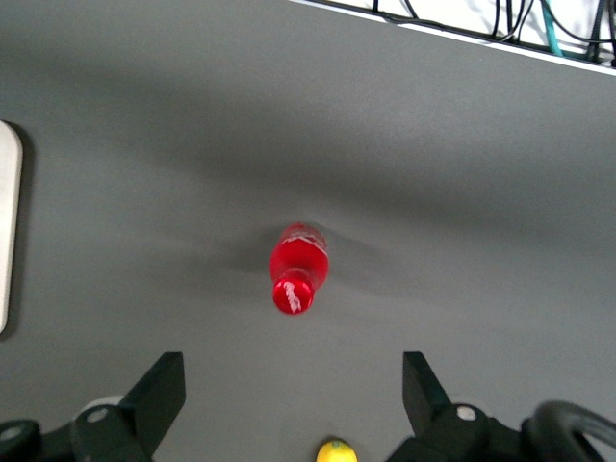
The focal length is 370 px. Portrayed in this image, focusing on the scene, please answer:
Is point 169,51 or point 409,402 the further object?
point 169,51

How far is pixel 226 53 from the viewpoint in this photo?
1.277 feet

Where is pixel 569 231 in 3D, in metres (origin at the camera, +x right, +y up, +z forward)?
(0.291, 0.000, 0.416)

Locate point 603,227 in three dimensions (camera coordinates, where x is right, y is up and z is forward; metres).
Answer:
(0.329, 0.004, 0.416)

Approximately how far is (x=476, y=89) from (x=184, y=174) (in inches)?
12.98

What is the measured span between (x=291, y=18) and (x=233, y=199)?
0.200 m

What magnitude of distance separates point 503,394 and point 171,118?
50.4cm

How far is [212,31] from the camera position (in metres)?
0.386

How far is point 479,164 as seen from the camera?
405mm

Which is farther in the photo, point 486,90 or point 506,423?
point 506,423

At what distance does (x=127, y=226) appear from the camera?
419mm

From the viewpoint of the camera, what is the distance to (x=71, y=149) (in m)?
0.406

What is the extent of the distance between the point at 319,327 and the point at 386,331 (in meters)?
0.080

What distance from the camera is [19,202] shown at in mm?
416

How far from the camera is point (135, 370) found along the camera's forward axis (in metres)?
0.447

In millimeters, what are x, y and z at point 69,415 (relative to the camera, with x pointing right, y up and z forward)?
(-302, -229, 457)

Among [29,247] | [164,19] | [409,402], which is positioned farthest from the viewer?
[29,247]

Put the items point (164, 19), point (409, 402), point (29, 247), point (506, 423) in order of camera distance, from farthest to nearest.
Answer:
point (506, 423), point (29, 247), point (164, 19), point (409, 402)

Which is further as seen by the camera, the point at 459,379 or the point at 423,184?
the point at 459,379

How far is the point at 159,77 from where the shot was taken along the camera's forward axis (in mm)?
394

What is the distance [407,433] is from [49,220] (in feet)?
1.625

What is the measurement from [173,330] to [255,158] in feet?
0.738

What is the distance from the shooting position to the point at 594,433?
29.2 cm
